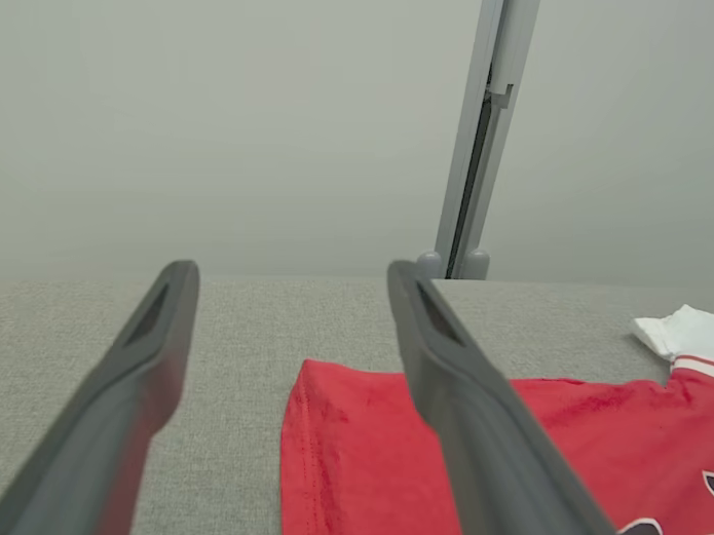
- Quick one: depth of the point at (479, 157)? Answer in a sentence.
- Measured from the camera, the point at (479, 157) is 80.1 cm away.
- Is the camera more than 20 cm away from the point at (618, 415)?
- yes
- Tell me the distance between the point at (403, 134) and the point at (336, 430). Answer in a sentence.
- The point at (403, 134) and the point at (336, 430) sit about 53.5 cm from each other.
- hey which is further back, the point at (564, 106) or the point at (208, 366)
Answer in a sentence.
- Given the point at (564, 106) and the point at (208, 366), the farther one from the lens is the point at (564, 106).
- distance camera the point at (403, 134)
Answer in a sentence.
- Along the camera's viewing axis, the point at (403, 134) is 72.7 cm out.
- What's the depth to the point at (336, 430)? Answer in a sentence.
- From the lens, the point at (336, 430) is about 28.0 cm away.
- For this image, determine the depth of the point at (288, 155). Answer in a sentence.
- The point at (288, 155) has a depth from the camera of 71.3 cm.
